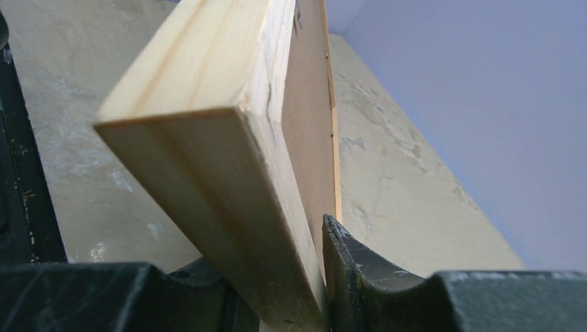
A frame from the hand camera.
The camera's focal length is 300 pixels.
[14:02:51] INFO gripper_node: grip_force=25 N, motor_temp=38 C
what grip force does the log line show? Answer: the log shows a grip force of 25 N.
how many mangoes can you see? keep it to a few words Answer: none, no mangoes here
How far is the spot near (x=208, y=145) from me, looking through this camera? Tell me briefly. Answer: Its depth is about 0.046 m.
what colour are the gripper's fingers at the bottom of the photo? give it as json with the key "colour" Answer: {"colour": "black"}
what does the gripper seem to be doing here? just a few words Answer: holding a wooden piece
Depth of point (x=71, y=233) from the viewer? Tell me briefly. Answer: Depth: 0.252 m.
